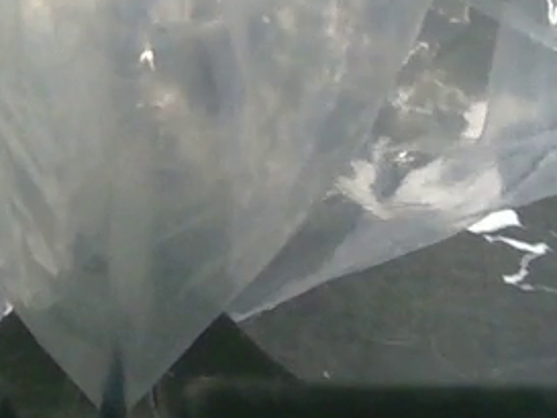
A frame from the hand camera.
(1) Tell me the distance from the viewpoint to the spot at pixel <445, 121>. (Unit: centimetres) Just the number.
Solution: 16.0
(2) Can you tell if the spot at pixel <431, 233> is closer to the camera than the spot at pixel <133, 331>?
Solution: no
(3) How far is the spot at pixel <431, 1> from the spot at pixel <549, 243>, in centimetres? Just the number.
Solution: 5.3
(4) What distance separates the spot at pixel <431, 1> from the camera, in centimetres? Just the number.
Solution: 14.9
